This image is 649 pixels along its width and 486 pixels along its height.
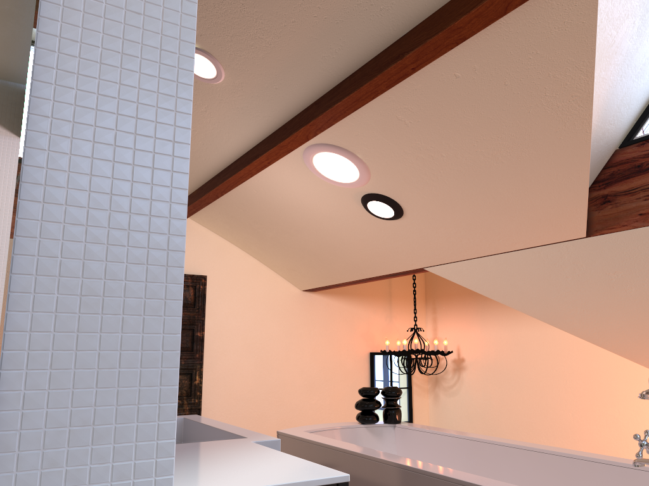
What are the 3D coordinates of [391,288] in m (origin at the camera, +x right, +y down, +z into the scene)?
(0.61, 0.21, 5.15)

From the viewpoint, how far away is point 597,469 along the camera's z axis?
215cm

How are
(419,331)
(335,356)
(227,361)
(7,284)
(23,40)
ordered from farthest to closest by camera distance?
(419,331) → (335,356) → (227,361) → (23,40) → (7,284)

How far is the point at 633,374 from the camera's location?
141 inches

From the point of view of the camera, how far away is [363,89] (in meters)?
2.14

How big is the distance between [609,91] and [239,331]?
3.04 metres

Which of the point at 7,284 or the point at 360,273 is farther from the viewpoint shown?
the point at 360,273

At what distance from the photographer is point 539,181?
7.58 ft

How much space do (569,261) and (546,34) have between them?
1212 mm

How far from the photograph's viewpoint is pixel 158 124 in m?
0.63

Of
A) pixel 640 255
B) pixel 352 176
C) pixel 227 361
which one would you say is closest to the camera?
pixel 640 255

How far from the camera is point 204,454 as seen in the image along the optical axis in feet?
3.78

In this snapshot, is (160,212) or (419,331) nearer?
(160,212)

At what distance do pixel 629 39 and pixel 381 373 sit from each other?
11.5 feet

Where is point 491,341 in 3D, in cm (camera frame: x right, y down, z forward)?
(137, 62, 461)

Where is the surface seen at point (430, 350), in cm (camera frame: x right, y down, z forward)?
(92, 74, 488)

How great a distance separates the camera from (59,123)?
0.57 m

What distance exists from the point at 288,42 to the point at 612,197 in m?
1.50

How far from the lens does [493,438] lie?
2642 mm

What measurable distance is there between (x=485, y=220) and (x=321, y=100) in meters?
0.98

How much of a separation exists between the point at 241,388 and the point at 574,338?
2453 mm

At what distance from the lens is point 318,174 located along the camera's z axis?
294cm
